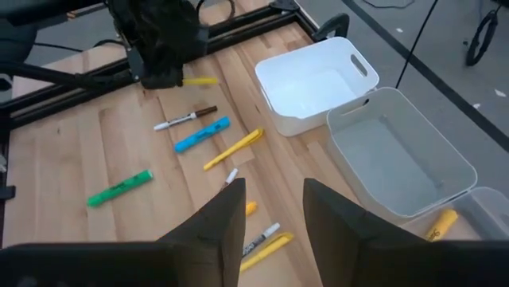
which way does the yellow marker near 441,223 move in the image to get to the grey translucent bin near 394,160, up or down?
up

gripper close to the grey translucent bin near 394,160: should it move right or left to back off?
left

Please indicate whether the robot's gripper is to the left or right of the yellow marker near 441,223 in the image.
left

